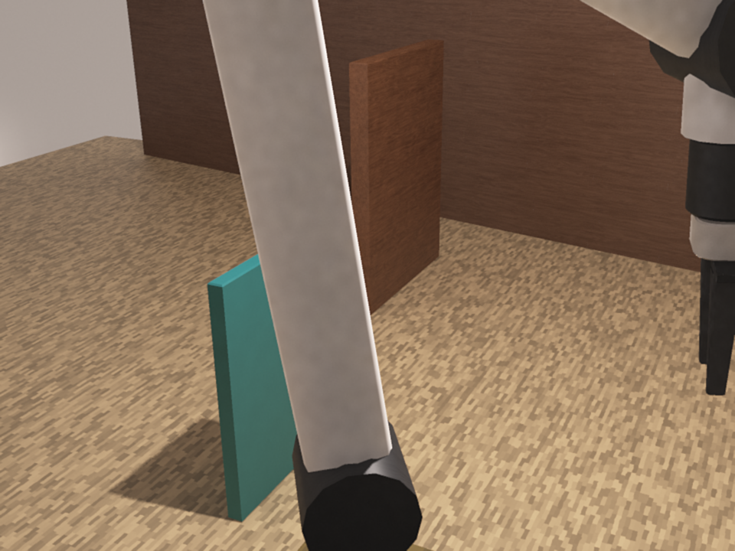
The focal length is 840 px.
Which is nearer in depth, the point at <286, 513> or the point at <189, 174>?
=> point at <286, 513>
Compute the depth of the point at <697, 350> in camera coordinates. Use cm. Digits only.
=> 311
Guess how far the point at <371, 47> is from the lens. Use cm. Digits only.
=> 449
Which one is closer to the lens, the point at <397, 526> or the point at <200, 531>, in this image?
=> point at <397, 526>
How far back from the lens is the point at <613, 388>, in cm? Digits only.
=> 286
